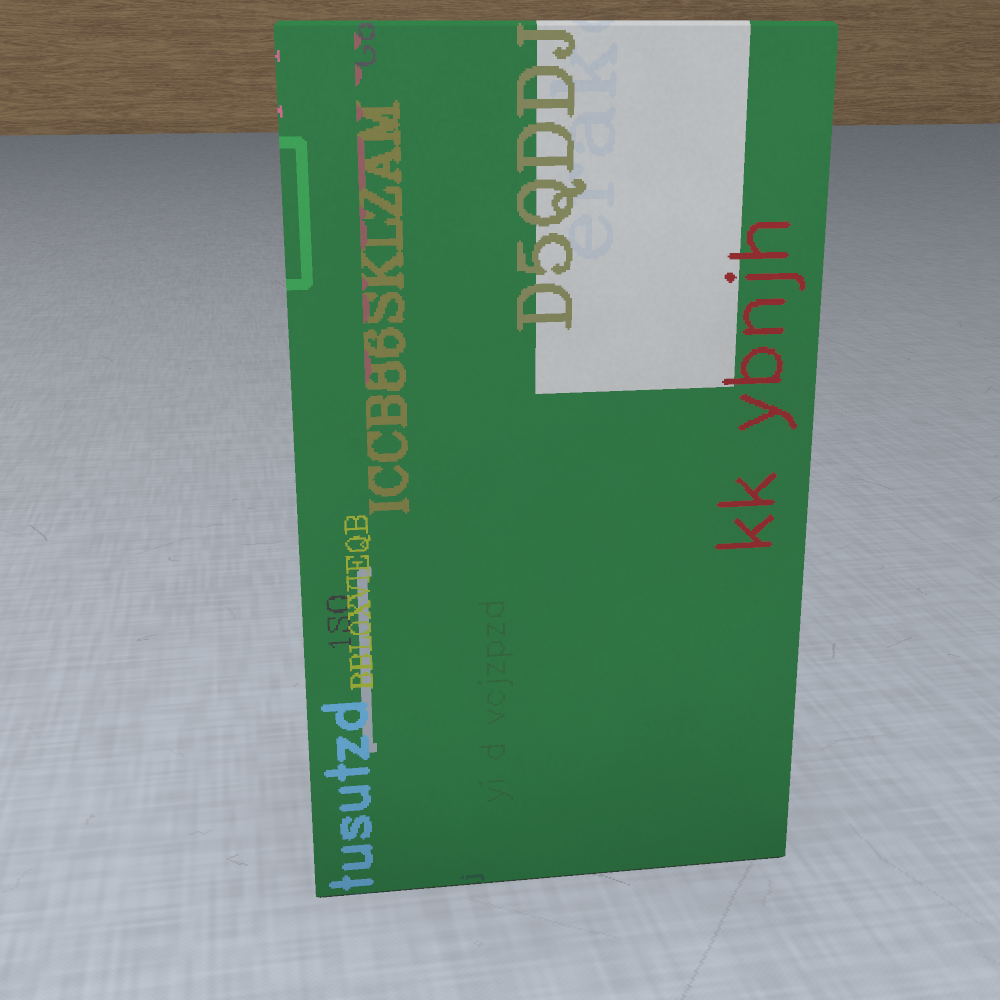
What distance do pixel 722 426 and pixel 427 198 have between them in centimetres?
6.6

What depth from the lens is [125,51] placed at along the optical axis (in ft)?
10.383

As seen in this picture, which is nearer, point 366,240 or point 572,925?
point 366,240

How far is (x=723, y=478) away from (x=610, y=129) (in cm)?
6.5

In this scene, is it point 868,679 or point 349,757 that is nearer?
point 349,757

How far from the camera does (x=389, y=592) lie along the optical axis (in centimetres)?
24.9

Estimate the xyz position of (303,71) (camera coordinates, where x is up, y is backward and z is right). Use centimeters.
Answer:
(6.7, -22.1, -3.1)

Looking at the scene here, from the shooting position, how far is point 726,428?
0.817 feet

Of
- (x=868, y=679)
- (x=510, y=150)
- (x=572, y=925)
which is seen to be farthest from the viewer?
(x=868, y=679)

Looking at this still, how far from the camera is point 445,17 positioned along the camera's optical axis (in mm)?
3272

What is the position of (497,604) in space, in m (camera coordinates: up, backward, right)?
(-0.019, -0.252, 0.000)

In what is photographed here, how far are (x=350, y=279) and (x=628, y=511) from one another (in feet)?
0.210

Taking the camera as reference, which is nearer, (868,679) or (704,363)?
(704,363)

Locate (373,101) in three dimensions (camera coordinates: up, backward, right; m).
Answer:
(0.063, -0.224, -0.020)

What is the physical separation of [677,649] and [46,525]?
11.43 inches

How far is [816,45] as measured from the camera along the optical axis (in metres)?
0.232

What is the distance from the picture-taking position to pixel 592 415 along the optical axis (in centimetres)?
24.5

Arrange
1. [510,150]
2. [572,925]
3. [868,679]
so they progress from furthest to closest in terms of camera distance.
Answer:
[868,679]
[572,925]
[510,150]

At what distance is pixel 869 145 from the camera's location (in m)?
2.668

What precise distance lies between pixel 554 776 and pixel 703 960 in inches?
1.67

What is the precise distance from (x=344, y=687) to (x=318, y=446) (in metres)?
0.045

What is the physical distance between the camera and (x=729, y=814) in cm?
27.3

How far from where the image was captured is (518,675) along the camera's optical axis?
25.7 centimetres
